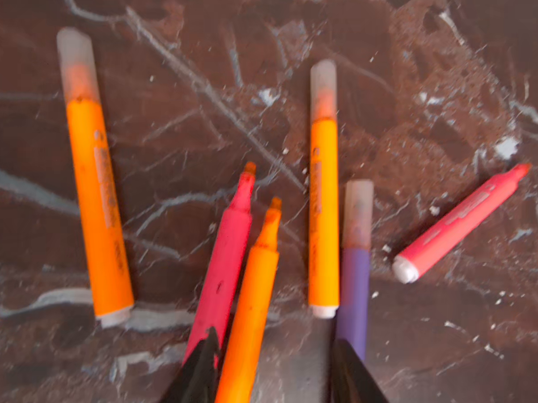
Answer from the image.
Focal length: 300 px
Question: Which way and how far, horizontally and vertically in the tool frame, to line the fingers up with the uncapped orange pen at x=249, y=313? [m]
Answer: left: 0.010 metres, down: 0.027 metres

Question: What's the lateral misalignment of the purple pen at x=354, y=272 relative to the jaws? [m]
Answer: right: 0.043 metres

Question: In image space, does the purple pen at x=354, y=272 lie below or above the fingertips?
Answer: above

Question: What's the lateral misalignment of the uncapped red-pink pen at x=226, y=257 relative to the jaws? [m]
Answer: left: 0.021 metres

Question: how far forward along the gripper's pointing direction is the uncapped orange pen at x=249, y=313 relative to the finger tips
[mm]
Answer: ~41 millimetres

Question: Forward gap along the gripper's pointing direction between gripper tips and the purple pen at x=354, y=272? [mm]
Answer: ~58 millimetres

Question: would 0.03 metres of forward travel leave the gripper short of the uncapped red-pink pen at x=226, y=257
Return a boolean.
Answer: true

